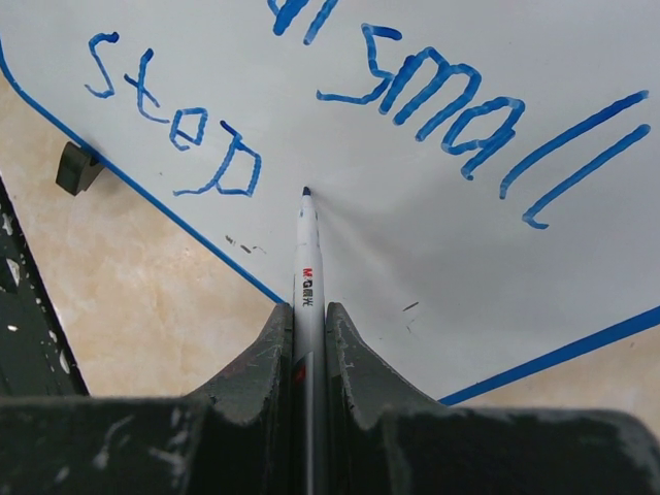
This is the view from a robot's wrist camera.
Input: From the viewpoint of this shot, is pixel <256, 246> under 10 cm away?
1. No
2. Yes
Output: 1
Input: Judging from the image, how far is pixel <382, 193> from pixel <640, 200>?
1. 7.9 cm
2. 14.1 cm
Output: 1
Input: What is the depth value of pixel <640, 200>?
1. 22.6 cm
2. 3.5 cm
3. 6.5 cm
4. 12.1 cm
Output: 4
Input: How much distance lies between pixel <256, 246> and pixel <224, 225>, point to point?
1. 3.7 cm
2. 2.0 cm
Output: 2
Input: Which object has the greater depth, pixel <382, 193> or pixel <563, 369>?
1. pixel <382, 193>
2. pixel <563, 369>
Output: 2
